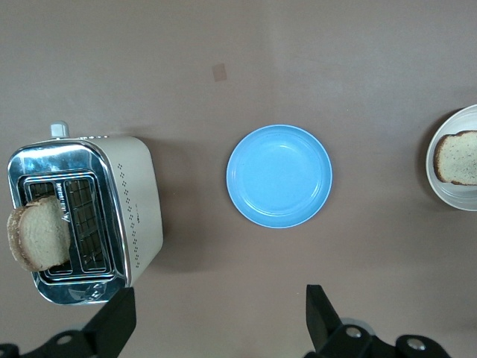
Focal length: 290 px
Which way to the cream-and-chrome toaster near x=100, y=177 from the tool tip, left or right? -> left
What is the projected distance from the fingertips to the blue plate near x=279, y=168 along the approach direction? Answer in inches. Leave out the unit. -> 16
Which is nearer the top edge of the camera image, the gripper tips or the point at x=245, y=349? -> The gripper tips
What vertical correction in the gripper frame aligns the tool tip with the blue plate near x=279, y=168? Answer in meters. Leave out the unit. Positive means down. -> -0.05
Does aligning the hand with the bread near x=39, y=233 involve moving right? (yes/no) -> No
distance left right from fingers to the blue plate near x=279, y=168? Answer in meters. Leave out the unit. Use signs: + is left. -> -0.08
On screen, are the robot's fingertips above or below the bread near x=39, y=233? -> Below
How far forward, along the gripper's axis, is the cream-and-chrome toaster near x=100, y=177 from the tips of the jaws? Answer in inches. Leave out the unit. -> 9
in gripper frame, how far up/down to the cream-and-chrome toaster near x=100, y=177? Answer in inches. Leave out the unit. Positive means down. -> -2
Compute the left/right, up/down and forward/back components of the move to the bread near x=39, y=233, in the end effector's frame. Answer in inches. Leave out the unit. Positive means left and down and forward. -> (10, 1, 9)
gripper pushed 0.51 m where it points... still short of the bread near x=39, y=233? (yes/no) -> No
